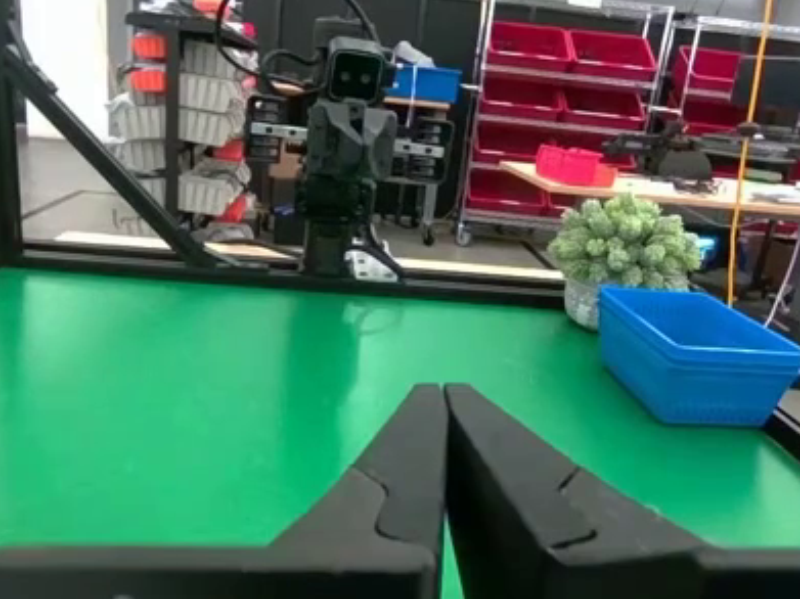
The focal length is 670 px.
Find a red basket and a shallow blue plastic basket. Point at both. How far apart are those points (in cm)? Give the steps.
Red basket: pixel (528, 45), depth ~ 446.5 cm
Shallow blue plastic basket: pixel (706, 366), depth ~ 50.3 cm
Difference across the image ~ 191.7 cm
Depth difference = 446.5 - 50.3 = 396.2 cm
Total distance = sqrt(difference across the image**2 + depth difference**2) = sqrt(191.7**2 + 396.2**2) = 440.1 cm
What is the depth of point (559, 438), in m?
0.491
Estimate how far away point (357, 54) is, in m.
0.582
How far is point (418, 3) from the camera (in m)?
4.579
